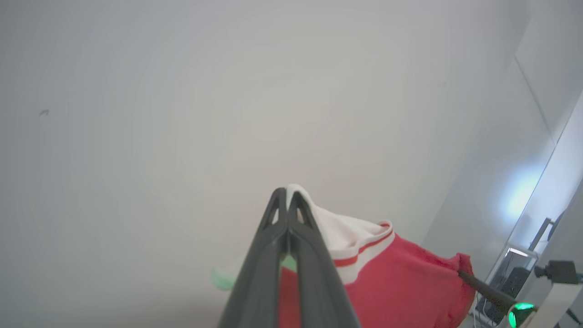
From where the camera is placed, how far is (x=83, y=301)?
0.279 m

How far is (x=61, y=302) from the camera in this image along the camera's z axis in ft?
0.888
